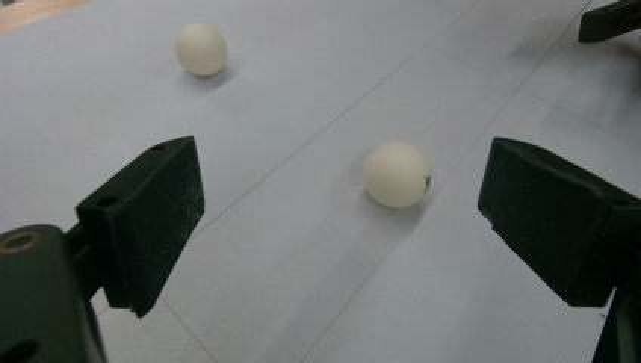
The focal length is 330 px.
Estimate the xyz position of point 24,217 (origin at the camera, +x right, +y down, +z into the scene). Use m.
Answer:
(-0.176, 0.021, 0.194)

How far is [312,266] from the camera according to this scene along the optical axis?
0.609ft

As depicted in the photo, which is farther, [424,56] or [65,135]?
[424,56]

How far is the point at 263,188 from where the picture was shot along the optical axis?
215mm

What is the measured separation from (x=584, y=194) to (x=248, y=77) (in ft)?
0.849

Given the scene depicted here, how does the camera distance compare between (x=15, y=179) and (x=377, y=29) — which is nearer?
(x=15, y=179)

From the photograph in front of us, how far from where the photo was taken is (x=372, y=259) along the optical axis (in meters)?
0.190

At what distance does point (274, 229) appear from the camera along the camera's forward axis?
19.8 cm

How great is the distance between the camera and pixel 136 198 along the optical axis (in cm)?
6.7

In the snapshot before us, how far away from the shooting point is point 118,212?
2.47 inches

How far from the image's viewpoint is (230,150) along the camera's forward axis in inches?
9.16

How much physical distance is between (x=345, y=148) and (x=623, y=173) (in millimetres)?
203

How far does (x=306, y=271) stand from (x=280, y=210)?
0.139 feet

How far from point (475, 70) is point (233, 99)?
0.719 feet

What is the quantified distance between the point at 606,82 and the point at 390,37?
0.657 feet

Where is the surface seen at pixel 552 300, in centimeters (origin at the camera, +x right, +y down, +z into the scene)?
(12.9, 6.6, 18.1)

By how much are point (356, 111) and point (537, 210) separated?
0.196 m

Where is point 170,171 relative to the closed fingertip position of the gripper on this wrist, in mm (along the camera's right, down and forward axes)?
(-41, 2, -28)

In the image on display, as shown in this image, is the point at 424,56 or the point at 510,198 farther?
the point at 424,56

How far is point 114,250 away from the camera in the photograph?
64mm

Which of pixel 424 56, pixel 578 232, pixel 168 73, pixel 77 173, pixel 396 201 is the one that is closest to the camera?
pixel 578 232

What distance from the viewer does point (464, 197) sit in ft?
0.718

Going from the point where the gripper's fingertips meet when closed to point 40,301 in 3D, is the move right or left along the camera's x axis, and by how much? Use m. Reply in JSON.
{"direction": "left", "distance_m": 0.046}

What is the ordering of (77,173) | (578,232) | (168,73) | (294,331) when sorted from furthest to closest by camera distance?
(168,73), (77,173), (294,331), (578,232)

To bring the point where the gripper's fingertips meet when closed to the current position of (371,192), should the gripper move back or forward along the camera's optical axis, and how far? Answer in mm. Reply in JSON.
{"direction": "forward", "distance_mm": 91}

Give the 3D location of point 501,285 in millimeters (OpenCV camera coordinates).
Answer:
(103, 59, 185)

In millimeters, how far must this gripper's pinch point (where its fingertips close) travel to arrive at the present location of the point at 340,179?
115
